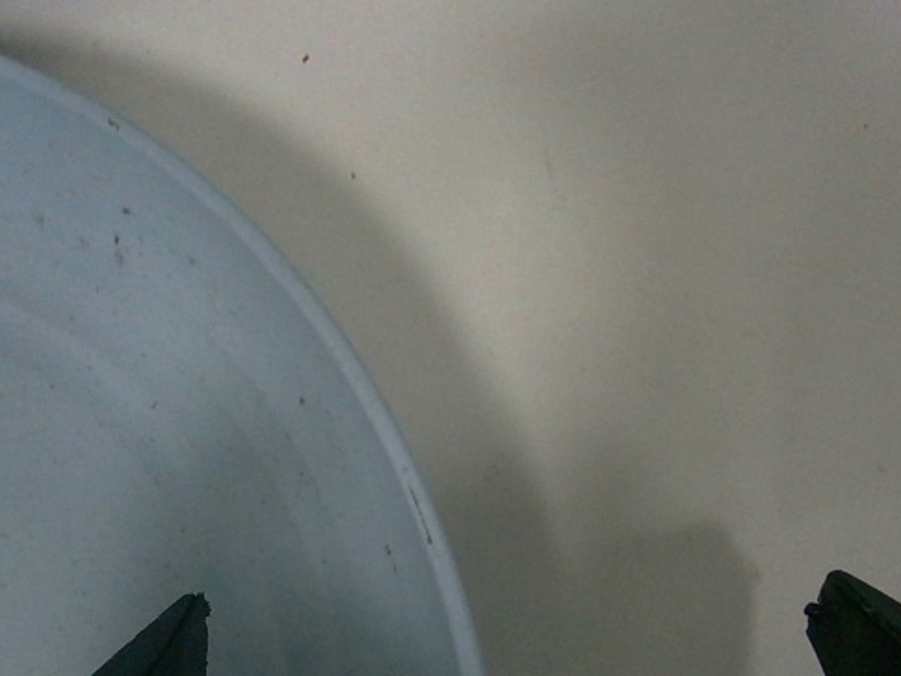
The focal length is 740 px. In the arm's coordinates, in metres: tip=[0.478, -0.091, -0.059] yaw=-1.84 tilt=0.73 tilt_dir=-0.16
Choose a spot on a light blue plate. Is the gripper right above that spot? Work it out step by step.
Light blue plate: at (97, 413)
Going straight down, the gripper lands at: (477, 598)
Error right in the image ≈ -0.058 m
Error up in the image ≈ 0.027 m
Image right, in the arm's axes = (cos(yaw), sin(yaw)) = (cos(-1.84), sin(-1.84)) = (-0.266, -0.964)
Image up, in the arm's axes = (-sin(yaw), cos(yaw)) = (0.964, -0.266)
Move = error right × image right + error up × image up = -0.058 × (-0.266, -0.964) + 0.027 × (0.964, -0.266) = (0.041, 0.049) m
Target = tip + move = (0.478, -0.091) + (0.041, 0.049) = (0.519, -0.042) m
Distance to move = √(0.041² + 0.049²) = 0.064 m
Lined up (within 0.02 m)? 0.064 ≥ 0.02, so no
